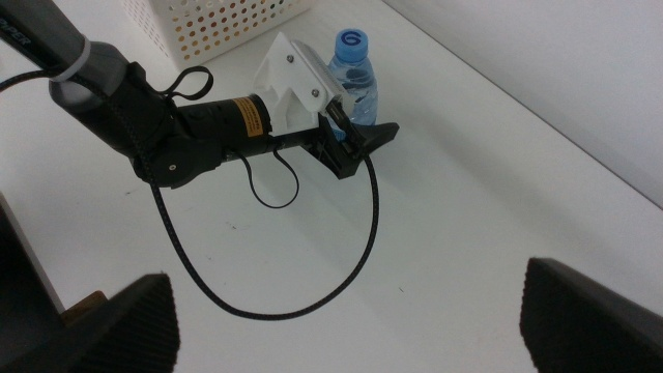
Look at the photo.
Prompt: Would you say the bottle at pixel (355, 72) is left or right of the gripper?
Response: right

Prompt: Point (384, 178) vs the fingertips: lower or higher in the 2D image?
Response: higher

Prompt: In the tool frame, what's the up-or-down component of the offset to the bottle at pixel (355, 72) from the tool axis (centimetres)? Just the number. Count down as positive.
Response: -2.1

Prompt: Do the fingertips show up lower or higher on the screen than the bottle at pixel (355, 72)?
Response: lower

